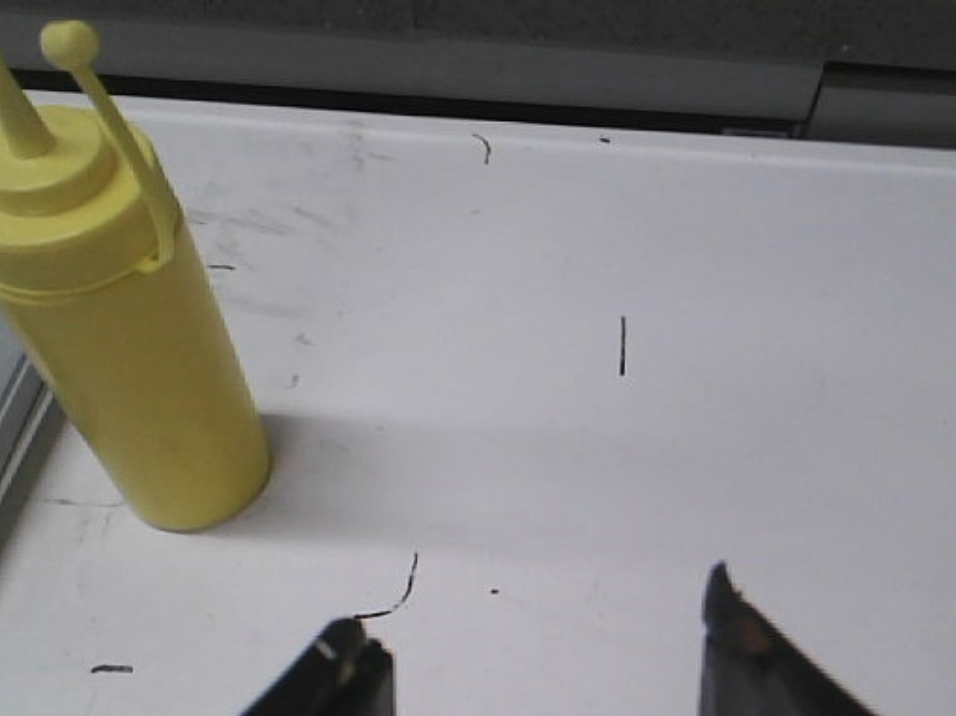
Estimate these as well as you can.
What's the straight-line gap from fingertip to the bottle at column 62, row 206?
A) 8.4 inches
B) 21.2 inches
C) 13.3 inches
A)

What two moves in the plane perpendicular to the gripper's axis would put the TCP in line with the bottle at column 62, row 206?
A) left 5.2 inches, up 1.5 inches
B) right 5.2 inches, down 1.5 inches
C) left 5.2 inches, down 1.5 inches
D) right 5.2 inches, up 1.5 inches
A)

